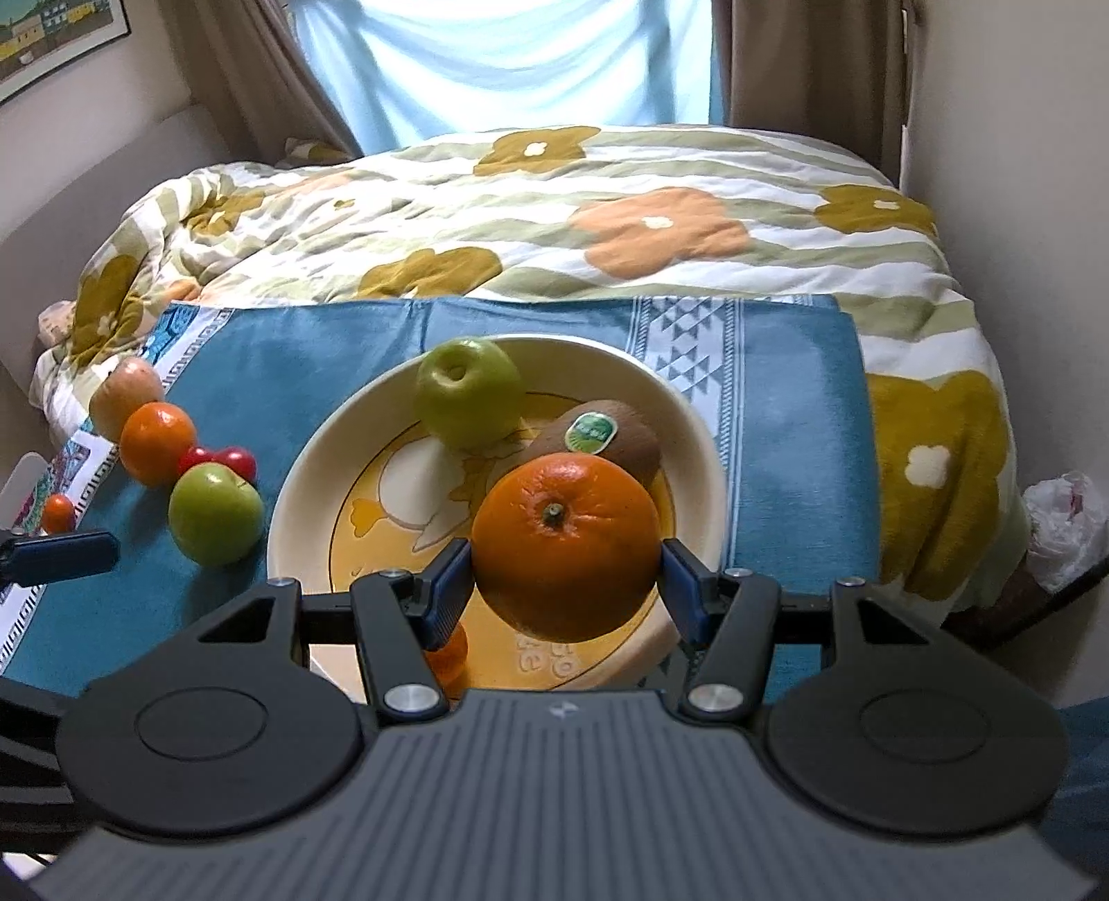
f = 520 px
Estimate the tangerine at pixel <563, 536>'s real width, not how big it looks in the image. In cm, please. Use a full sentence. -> To fit around the tangerine at pixel <563, 536>, the fingers should spread 4.8 cm.
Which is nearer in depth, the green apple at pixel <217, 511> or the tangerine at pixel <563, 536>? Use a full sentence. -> Of the two, the green apple at pixel <217, 511> and the tangerine at pixel <563, 536>, the one nearest the camera is the tangerine.
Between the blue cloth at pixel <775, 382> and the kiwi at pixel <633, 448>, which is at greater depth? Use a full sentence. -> In terms of distance to the camera, between the blue cloth at pixel <775, 382> and the kiwi at pixel <633, 448> the larger belongs to the blue cloth.
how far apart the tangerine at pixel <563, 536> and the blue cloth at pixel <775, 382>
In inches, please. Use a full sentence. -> From the tangerine at pixel <563, 536> to the blue cloth at pixel <775, 382> it is 7.6 in.
